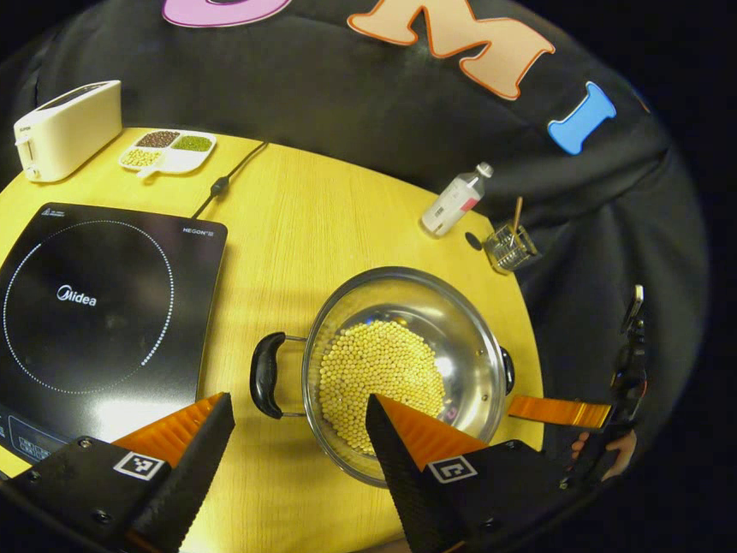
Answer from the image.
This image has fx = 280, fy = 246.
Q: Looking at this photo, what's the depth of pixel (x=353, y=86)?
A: 37.8 centimeters
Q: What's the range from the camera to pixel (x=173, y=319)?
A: 18.0 centimeters
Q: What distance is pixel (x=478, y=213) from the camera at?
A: 69.5 centimeters
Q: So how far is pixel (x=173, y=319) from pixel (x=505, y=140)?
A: 68.5 centimeters
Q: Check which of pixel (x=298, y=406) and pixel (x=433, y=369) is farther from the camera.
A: pixel (x=433, y=369)
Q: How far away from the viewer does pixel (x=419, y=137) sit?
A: 48.7 centimeters
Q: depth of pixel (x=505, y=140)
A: 48.6 centimeters
